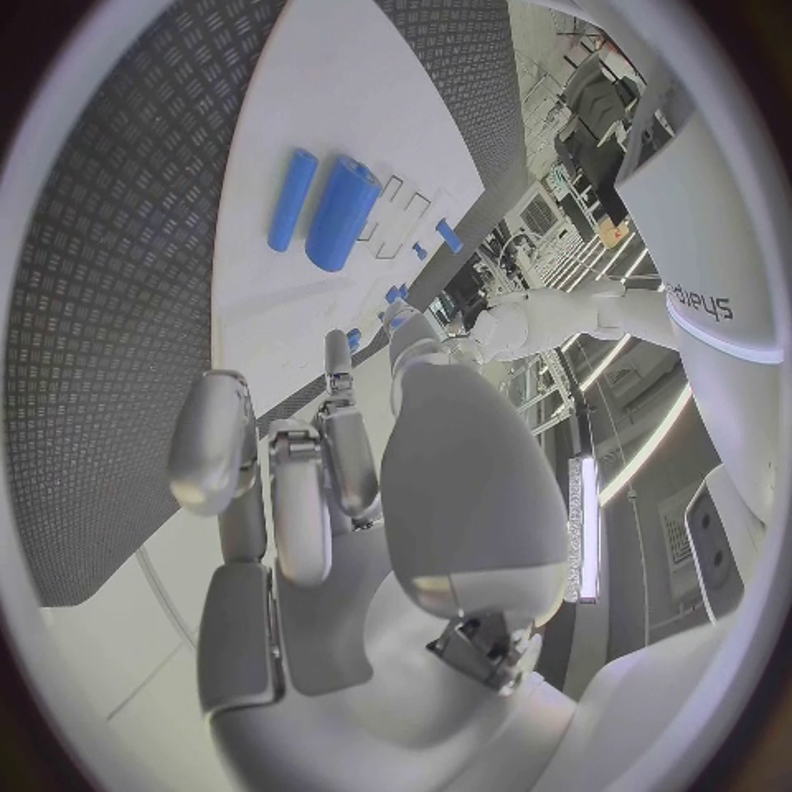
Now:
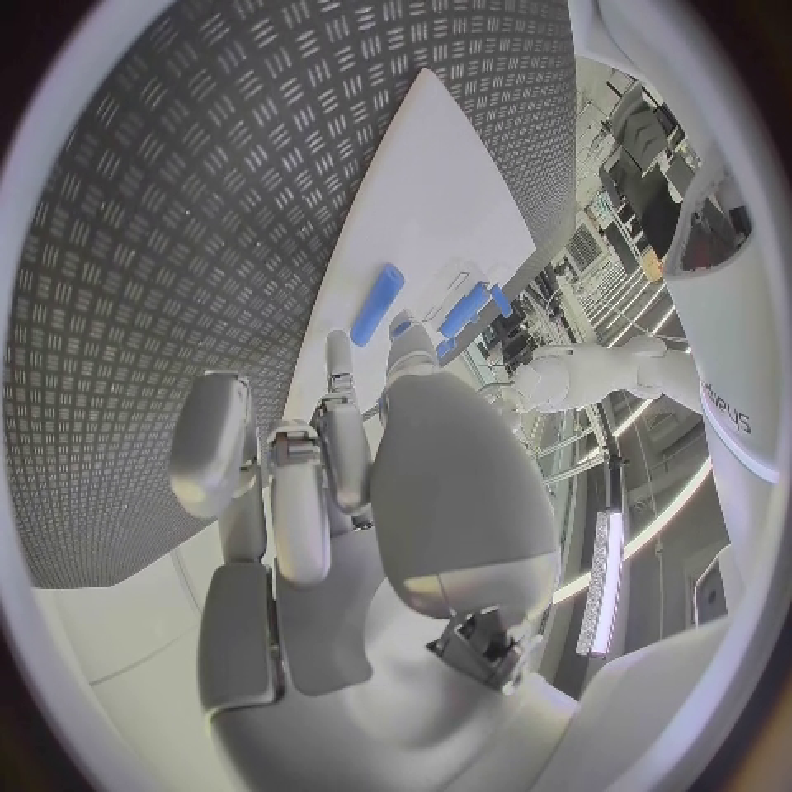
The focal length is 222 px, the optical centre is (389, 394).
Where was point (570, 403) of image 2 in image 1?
[530, 349]
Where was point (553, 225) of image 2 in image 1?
[502, 167]
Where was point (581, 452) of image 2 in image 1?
[547, 410]
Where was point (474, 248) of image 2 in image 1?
[410, 160]
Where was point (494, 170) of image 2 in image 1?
[419, 66]
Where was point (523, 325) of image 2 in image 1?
[482, 292]
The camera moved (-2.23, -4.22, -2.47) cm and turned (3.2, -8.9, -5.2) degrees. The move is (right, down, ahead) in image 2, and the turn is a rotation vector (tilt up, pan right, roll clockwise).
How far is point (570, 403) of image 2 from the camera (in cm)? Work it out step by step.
Match in image 1: (530, 349)
Lens distortion: too large to triangulate
Estimated depth ≈ 36.8 cm
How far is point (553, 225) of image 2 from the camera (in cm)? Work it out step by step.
Match in image 1: (502, 167)
Lens distortion: too large to triangulate
Estimated depth ≈ 28.1 cm
